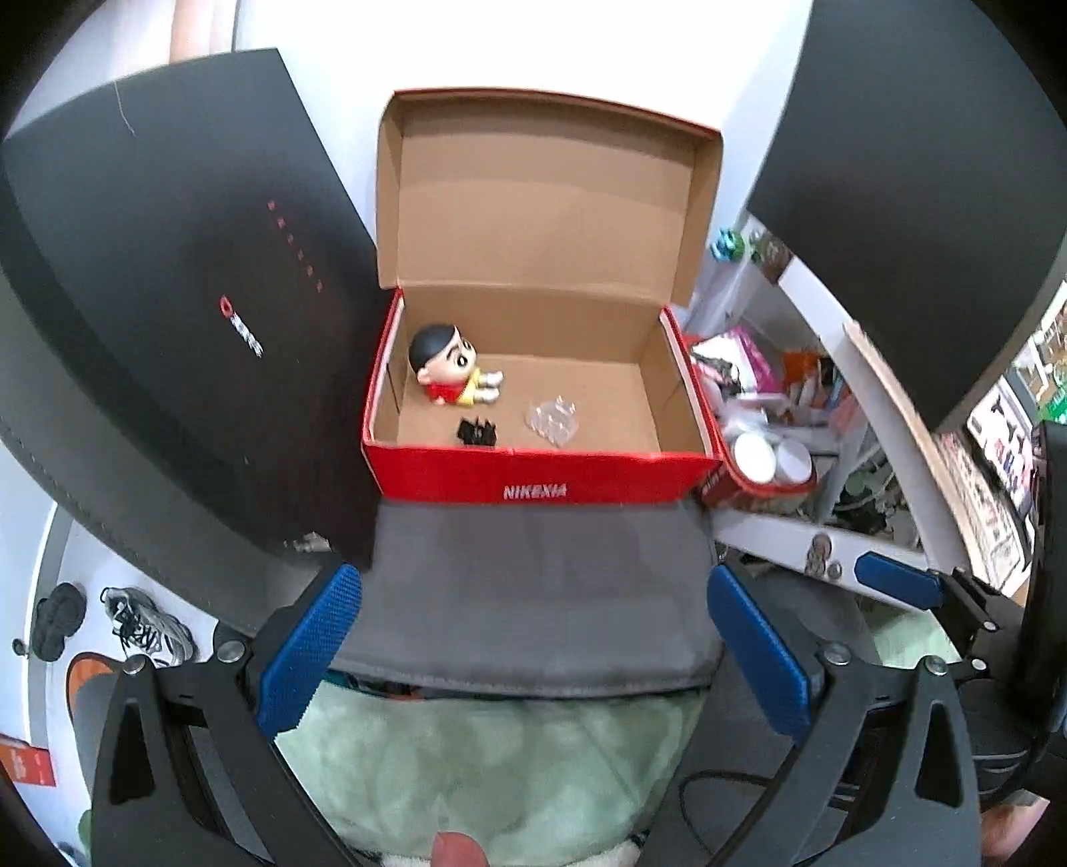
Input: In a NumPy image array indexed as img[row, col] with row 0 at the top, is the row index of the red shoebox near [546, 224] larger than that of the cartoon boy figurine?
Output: no
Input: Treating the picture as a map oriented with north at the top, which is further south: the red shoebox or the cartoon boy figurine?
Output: the cartoon boy figurine
